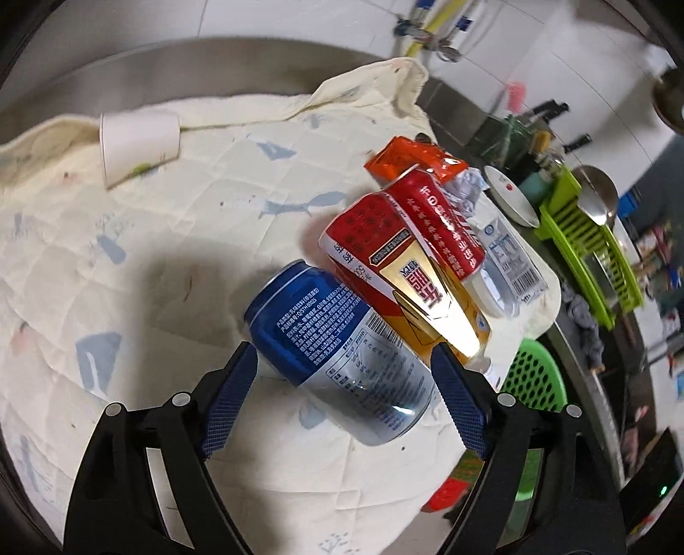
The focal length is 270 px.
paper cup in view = Yes
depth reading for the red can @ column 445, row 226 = 20.5 cm
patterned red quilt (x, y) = Not found
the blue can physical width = 5.7 cm
